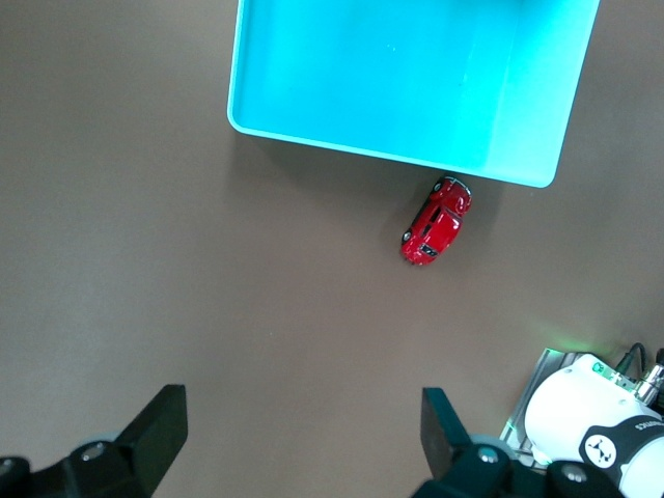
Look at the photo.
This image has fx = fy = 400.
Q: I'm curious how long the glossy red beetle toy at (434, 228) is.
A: 10.5 centimetres
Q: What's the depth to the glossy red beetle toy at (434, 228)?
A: 44.5 centimetres
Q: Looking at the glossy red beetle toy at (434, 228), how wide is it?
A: 4.9 centimetres
